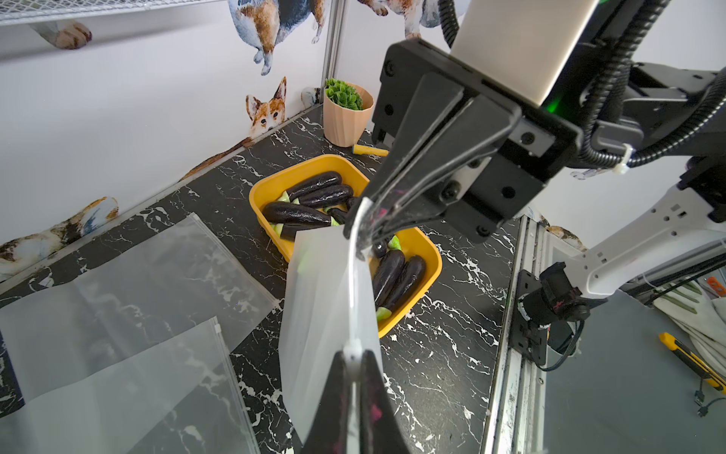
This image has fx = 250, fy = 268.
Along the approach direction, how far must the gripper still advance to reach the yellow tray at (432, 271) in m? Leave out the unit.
0.336
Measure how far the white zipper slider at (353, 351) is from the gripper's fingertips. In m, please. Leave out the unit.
0.017
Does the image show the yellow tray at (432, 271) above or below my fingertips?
above
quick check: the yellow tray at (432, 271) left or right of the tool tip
right
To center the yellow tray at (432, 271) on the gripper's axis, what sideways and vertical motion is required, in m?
right 0.151, down 0.215
